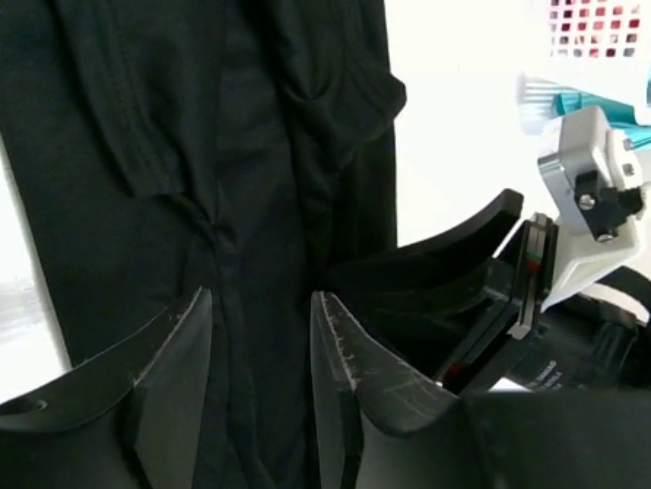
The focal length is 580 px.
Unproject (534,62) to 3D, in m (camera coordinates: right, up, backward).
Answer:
(0.184, 0.162, -0.519)

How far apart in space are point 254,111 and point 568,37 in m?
0.334

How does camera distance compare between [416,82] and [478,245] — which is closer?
[478,245]

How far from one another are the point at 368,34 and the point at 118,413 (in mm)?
288

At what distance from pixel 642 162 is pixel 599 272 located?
0.564 meters

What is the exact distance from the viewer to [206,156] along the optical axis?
236mm

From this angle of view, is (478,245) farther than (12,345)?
Yes

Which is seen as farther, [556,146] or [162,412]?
[556,146]

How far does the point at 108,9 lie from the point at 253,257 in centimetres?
14.3

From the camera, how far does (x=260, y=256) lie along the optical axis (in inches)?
11.97

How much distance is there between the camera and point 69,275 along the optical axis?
0.220m

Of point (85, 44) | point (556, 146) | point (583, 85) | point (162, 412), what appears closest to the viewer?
point (162, 412)

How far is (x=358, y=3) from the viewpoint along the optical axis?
306 mm

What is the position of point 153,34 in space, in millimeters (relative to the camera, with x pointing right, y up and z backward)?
(-64, 79, -208)

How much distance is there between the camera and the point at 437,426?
0.034 m

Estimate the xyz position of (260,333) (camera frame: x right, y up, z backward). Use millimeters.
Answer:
(-36, -49, -315)

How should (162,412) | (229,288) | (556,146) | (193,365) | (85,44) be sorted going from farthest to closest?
(229,288) → (556,146) → (85,44) → (193,365) → (162,412)

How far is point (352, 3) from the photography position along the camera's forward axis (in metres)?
0.300

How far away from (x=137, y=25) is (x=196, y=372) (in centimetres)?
14.9

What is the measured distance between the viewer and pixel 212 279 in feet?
0.911

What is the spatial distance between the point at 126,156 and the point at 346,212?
15.5 cm

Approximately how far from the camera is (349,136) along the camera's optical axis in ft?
1.002

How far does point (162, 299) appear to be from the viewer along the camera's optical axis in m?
0.257
